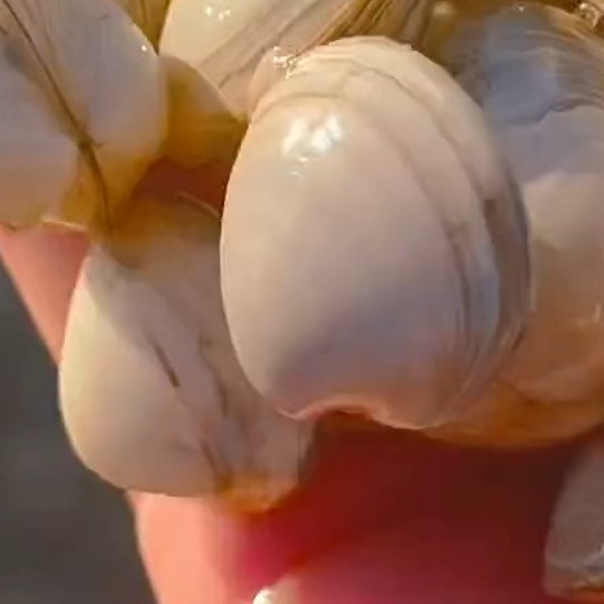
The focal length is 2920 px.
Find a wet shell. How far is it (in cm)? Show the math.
Location: (373, 240)
Edge pixels: (347, 41), (401, 427)
Size in pixels = √((401 - 347)² + (427 - 41)²) = 390 px
Real size ≈ 2.7 cm
Depth = focal length · real size / size in pixels = 2920 · 2.7 / 390 = 20.2 cm
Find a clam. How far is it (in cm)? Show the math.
Location: (585, 222)
Edge pixels: (567, 14), (599, 421)
Size in pixels = √((599 - 567)² + (421 - 14)²) = 408 px
Real size ≈ 2.9 cm
Depth = focal length · real size / size in pixels = 2920 · 2.9 / 408 = 20.8 cm
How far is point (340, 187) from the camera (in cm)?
19.9
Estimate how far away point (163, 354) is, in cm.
21.3
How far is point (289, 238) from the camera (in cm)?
19.9
